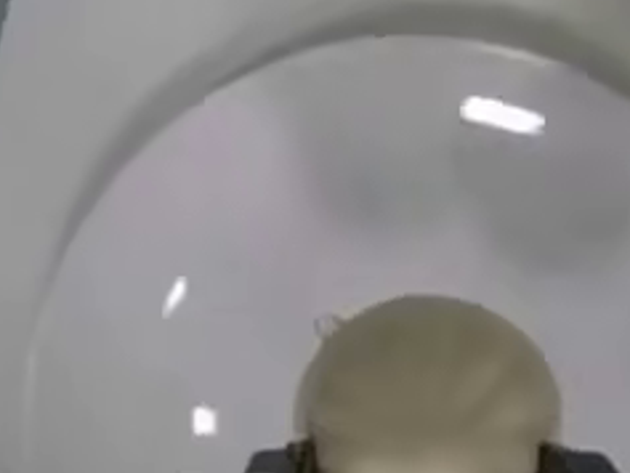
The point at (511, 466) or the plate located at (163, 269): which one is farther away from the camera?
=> the plate located at (163, 269)
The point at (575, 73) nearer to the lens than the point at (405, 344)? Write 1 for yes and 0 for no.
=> 0
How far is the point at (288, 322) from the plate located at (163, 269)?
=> approximately 2.2 inches
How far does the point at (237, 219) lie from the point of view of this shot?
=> approximately 14.2 inches
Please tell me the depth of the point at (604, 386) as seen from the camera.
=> approximately 14.3 inches
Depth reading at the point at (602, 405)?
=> approximately 14.3 inches
